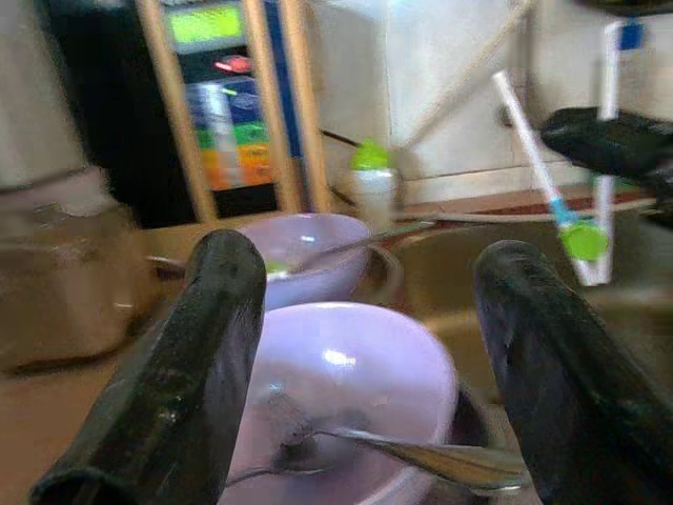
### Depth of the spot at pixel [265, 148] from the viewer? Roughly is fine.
42 cm.

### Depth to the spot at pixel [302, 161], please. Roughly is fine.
43 cm.

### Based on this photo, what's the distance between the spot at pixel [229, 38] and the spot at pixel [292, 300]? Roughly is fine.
25 cm.

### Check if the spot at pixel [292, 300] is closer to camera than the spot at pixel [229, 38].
Yes.

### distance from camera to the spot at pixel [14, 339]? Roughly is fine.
33 cm.

